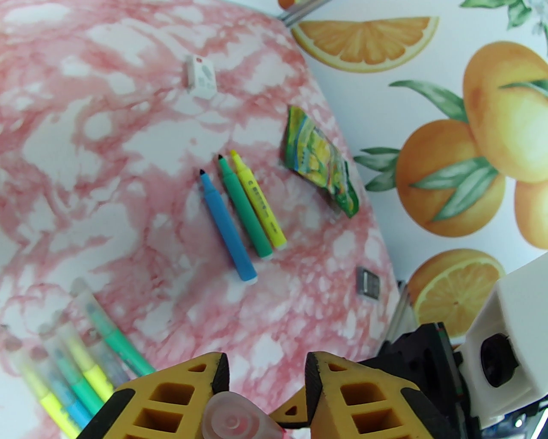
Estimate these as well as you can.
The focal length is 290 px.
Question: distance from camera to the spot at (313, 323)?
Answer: About 35.5 centimeters

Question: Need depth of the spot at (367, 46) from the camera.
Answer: About 51.9 centimeters

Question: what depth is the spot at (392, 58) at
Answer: About 50.0 centimeters

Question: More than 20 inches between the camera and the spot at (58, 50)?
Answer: No

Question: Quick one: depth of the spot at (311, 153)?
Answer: About 39.9 centimeters

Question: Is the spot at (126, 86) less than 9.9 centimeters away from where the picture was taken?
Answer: No

